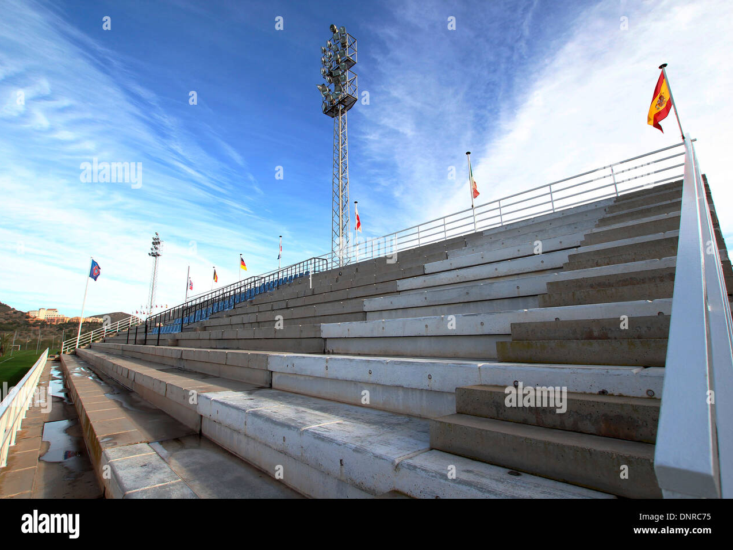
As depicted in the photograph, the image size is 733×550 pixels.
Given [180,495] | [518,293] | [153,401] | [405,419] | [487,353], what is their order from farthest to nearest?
[153,401], [518,293], [487,353], [405,419], [180,495]

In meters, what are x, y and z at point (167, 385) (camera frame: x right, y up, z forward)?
(-3.46, -1.92, 5.67)

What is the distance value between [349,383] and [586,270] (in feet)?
11.1

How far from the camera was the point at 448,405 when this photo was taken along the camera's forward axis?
307 cm

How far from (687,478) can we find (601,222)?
23.3 ft

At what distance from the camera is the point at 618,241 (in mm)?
4933

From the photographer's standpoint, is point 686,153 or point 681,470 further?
point 686,153

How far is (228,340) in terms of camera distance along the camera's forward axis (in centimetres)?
1052

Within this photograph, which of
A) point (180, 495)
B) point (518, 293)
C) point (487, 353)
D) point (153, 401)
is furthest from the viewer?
point (153, 401)

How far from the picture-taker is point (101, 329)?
3195 cm

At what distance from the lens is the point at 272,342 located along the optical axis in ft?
26.7

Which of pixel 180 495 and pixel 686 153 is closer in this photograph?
pixel 180 495

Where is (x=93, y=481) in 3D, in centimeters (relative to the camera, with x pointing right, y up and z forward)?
(-319, -242, 383)

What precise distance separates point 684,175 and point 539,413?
2738 mm

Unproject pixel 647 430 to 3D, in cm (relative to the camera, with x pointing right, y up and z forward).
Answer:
(150, -83, 176)

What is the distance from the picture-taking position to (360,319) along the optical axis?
739cm

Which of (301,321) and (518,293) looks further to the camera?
(301,321)

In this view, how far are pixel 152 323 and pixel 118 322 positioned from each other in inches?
333

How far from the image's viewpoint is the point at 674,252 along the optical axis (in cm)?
390

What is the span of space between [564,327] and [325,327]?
14.8 feet

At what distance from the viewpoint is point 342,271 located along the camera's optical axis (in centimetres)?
1342

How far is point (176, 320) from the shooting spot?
22803mm

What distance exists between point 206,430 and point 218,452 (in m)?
0.73
